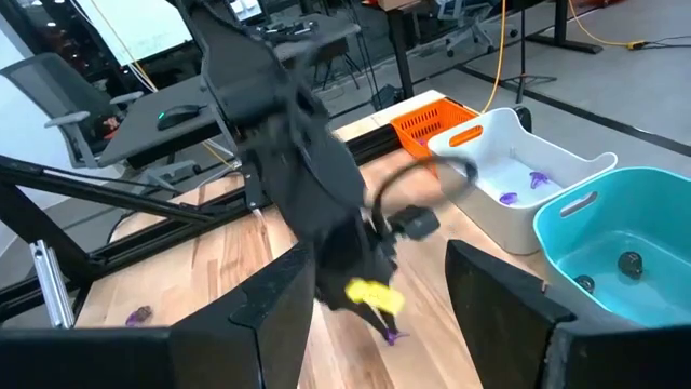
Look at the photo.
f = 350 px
Does the small curved purple trinket located at 538,176 appear on the left or right relative to the tool tip?
[A] left [B] right
[B]
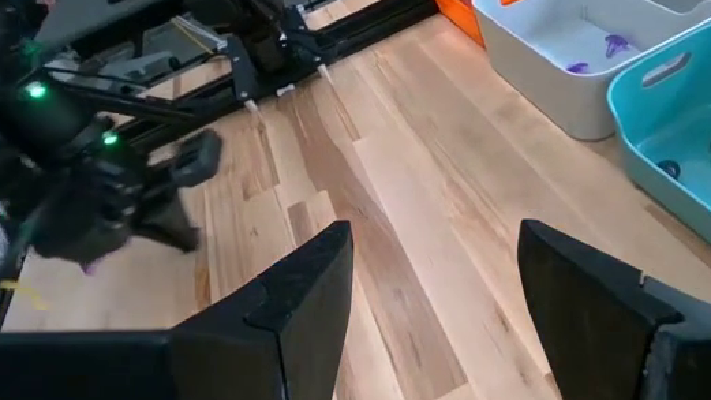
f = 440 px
Does the tiny purple trinket located at 617,44 appear on the left or right relative to the tool tip?
[A] right [B] left
[A]
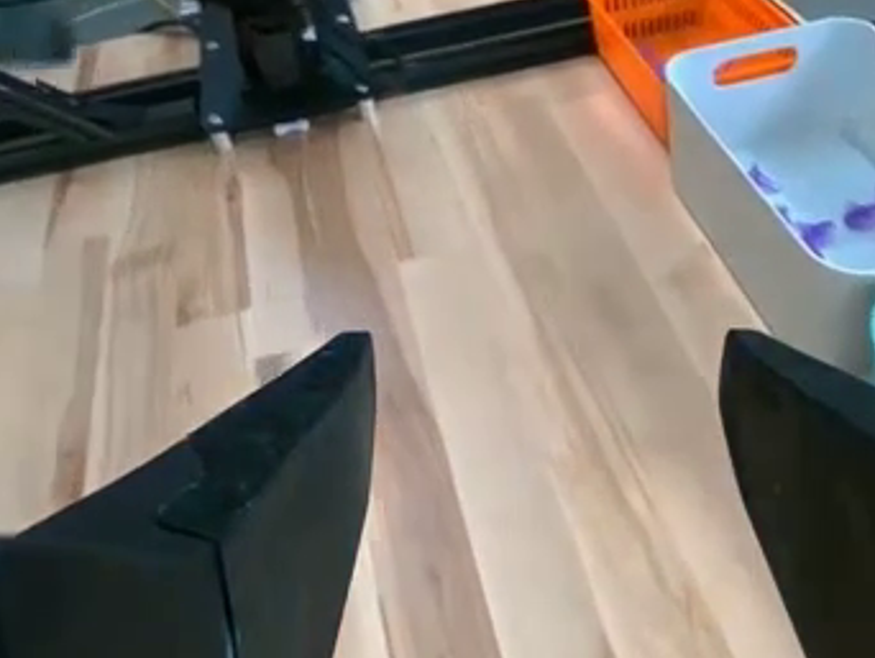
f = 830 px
Does the white tray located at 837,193 appear on the left or right relative to the tool tip?
[A] right [B] left
[A]
